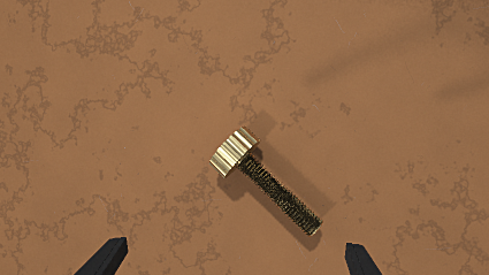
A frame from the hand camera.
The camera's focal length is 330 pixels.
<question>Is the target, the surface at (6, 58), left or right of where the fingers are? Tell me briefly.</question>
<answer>Easy: left.</answer>
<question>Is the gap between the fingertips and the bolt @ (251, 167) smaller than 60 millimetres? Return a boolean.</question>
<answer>false</answer>
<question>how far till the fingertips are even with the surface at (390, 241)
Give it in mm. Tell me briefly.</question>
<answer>Close to 104 millimetres.</answer>
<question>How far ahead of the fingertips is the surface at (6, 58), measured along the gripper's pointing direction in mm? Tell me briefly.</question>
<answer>Approx. 196 millimetres.</answer>
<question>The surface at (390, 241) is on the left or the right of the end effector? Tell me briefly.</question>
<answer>For the surface at (390, 241), it's right.</answer>
